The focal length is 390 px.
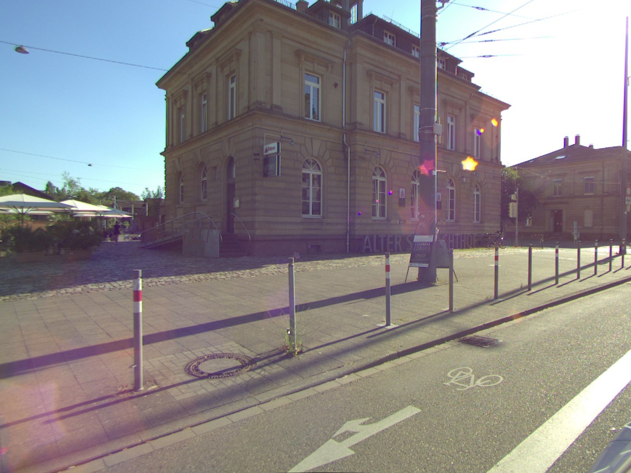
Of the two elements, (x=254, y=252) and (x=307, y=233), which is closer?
(x=254, y=252)

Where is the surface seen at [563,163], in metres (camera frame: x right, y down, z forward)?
(32.09, -9.05, 50.03)

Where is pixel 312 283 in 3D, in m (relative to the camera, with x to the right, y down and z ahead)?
(-0.06, 1.12, 9.66)

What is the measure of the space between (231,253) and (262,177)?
3324 mm

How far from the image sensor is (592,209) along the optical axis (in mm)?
47771

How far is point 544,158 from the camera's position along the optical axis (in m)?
52.9

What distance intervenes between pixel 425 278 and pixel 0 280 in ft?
36.1

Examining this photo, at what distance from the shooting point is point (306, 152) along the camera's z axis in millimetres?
17703

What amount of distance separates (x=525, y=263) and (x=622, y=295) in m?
6.02

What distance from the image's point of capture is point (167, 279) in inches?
402

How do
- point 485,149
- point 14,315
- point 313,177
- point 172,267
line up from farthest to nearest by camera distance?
point 485,149, point 313,177, point 172,267, point 14,315

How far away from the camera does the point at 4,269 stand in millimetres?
13386

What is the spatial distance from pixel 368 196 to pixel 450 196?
7733 millimetres

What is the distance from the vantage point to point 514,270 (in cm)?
1293

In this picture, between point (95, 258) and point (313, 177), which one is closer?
point (95, 258)

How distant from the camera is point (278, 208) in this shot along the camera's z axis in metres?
16.9

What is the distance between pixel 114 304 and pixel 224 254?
8.18 metres

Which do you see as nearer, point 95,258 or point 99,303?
point 99,303

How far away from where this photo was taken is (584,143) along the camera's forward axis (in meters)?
52.4

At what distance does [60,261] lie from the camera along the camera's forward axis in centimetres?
1596

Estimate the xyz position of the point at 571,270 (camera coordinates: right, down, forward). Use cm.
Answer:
(879, 112, 1329)

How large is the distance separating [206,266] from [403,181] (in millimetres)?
12385

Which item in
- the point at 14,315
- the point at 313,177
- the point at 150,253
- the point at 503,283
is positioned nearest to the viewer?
the point at 14,315
